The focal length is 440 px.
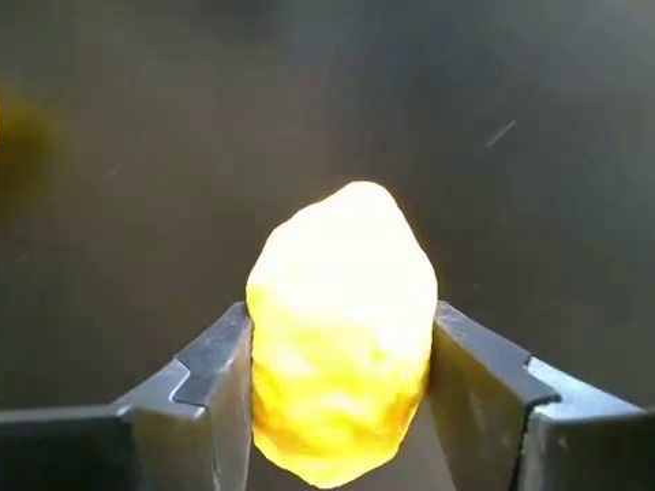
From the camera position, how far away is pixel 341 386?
0.287 feet

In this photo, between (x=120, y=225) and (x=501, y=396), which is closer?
(x=501, y=396)

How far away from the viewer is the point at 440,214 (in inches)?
7.27

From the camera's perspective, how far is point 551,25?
0.591 ft

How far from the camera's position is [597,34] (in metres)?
0.18

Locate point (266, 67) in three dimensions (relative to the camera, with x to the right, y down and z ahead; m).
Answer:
(-0.026, -0.075, 0.184)

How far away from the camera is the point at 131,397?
0.200 ft

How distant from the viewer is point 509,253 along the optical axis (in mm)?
184

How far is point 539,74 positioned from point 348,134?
0.262 feet

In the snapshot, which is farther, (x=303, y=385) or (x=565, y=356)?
(x=565, y=356)

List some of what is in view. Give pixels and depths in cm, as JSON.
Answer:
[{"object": "lemon", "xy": [339, 295], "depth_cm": 8.7}]

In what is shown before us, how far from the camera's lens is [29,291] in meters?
0.19

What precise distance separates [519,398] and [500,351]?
1.4cm

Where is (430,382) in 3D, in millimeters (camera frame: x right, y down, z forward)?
(22, 29, 96)

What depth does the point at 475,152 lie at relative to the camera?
0.601 feet

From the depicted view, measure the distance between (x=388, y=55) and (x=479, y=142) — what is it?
52 millimetres
